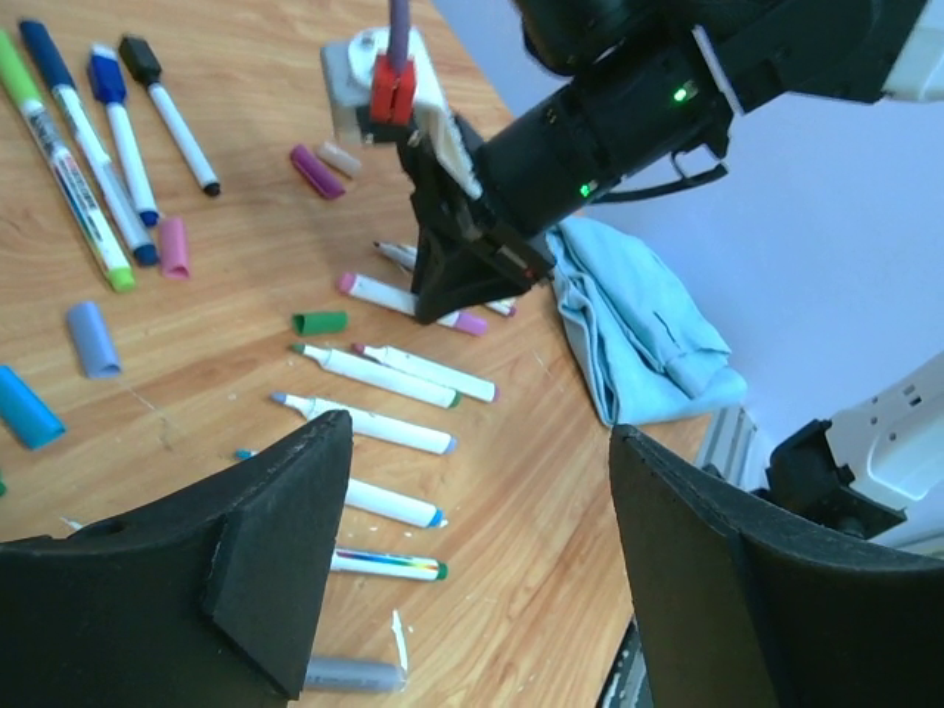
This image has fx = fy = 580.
Report fingertip-to-black cap located at <136, 52> range. Use meters.
Answer:
Roughly 0.319 meters.
Relative to my gripper, is the purple cap located at <99, 360> on the left or the right?
Answer:
Left.
Is the tool tip left of the white marker barrel located at <369, 372>?
Answer:
No.
